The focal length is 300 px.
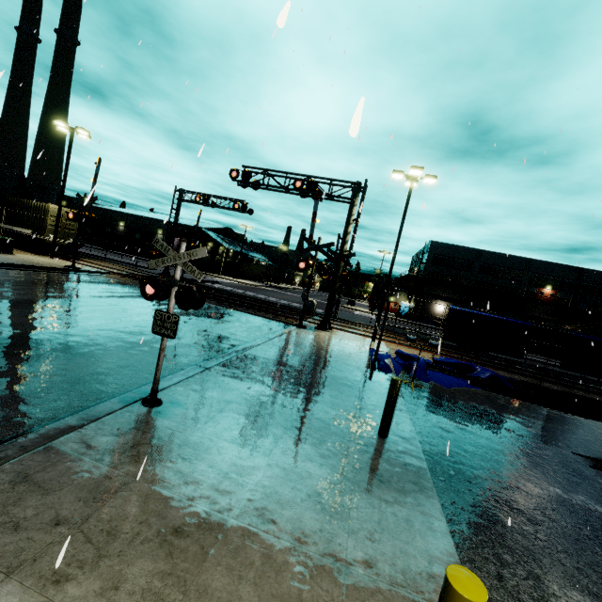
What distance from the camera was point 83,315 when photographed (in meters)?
10.6

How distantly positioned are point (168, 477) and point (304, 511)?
5.49ft

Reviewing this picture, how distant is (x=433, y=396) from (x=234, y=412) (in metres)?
7.20

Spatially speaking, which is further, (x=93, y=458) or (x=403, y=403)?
(x=403, y=403)

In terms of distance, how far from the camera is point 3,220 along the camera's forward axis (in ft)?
77.7

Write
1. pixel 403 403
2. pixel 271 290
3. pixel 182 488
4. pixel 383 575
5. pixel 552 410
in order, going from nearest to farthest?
1. pixel 383 575
2. pixel 182 488
3. pixel 403 403
4. pixel 552 410
5. pixel 271 290

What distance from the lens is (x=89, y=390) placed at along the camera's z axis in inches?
225

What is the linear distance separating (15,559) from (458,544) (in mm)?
4601

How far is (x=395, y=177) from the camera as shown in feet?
57.8

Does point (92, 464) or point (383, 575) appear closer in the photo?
point (383, 575)

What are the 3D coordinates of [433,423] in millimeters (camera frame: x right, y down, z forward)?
(3336, 3098, 7598)

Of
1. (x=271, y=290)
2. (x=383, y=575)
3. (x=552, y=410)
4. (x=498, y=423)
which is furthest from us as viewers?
(x=271, y=290)

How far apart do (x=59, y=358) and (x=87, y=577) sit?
19.2 feet

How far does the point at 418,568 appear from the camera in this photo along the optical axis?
10.3 feet

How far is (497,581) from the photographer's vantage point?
337 centimetres

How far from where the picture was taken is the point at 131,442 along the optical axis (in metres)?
4.10

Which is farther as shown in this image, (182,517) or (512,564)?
(512,564)

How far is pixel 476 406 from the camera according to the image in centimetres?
990

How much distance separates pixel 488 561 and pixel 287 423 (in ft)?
10.9

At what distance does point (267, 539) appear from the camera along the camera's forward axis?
3086 mm

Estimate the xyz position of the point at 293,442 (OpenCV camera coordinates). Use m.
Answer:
(-0.12, 2.36, 5.01)

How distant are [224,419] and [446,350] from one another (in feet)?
60.5

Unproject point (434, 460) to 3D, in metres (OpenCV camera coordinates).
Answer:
(2.55, 3.05, 5.76)
